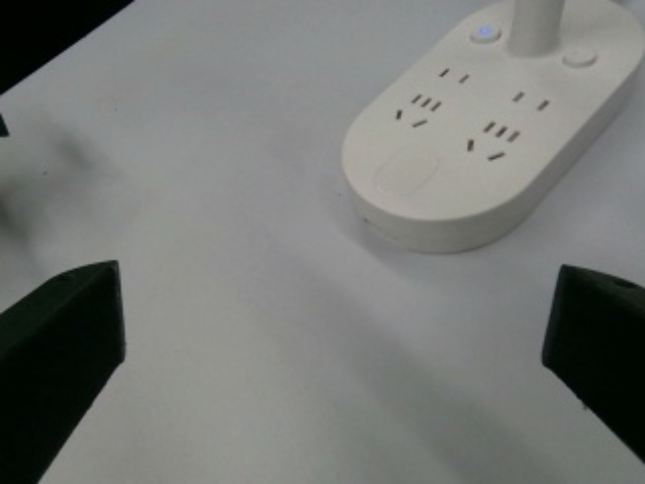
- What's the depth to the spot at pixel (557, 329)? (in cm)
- roughly 9.2 cm
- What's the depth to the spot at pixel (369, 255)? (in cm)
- roughly 23.2 cm
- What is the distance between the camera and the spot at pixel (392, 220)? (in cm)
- roughly 21.1 cm
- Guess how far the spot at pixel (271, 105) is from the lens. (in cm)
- roughly 31.9 cm
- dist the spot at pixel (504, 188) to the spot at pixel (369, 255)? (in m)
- roughly 0.071 m
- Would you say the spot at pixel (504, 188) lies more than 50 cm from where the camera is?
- no
